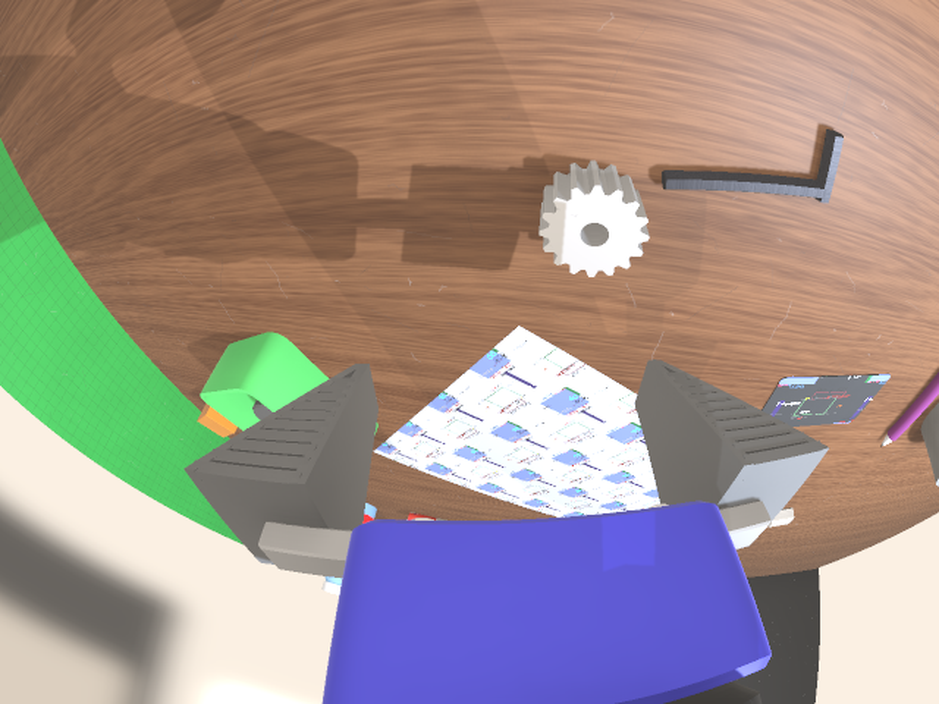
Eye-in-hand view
[request] so is the gear left of the tool tip or what
(A) Yes
(B) No
[reply] (B)
[request] In which lateral direction, left or right, does the block at (782, 517) sit relative to the gripper?
(A) left
(B) right
[reply] (B)
[request] Looking at the gripper, is the tray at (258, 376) off to its left or its right?
(A) left
(B) right
[reply] (A)
[request] The surface at (418, 71) vs. the card — which is nearer the gripper?
(A) the surface at (418, 71)
(B) the card
[reply] (A)
[request] how far forward along the approach axis is the pen relative to the finger tips
(A) 3.6 centimeters
(B) 1.8 centimeters
(C) 7.3 centimeters
[reply] (B)
